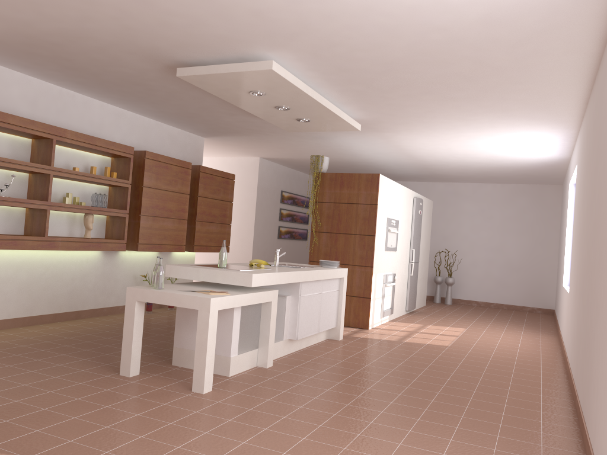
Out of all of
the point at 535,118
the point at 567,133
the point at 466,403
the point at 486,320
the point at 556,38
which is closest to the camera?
the point at 556,38

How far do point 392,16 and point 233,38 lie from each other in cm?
120

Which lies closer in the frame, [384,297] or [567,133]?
[567,133]

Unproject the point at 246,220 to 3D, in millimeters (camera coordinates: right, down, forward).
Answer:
(-1021, -123, 9483)

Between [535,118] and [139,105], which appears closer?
[535,118]

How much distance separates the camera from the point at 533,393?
4192 millimetres

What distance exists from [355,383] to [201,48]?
286 centimetres

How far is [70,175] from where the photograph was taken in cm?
526

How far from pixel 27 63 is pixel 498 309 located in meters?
8.93

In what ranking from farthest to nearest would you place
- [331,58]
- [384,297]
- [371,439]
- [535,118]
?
[384,297]
[535,118]
[331,58]
[371,439]

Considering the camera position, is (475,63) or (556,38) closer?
(556,38)

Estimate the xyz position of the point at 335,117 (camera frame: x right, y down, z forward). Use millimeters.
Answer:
(324, -1129, 5369)

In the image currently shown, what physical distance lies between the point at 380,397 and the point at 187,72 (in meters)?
2.96

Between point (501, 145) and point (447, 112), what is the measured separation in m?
1.80

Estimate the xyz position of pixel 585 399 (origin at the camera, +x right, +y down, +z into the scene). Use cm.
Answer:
(176, 107, 327)

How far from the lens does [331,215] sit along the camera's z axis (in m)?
6.97

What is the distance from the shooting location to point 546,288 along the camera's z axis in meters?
10.1

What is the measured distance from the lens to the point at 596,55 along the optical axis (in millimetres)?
3610

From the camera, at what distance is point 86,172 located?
5.82 m

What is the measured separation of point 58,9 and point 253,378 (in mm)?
2940

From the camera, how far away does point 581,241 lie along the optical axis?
4428mm

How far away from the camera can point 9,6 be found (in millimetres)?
3514

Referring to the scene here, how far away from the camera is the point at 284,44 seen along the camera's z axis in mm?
3833
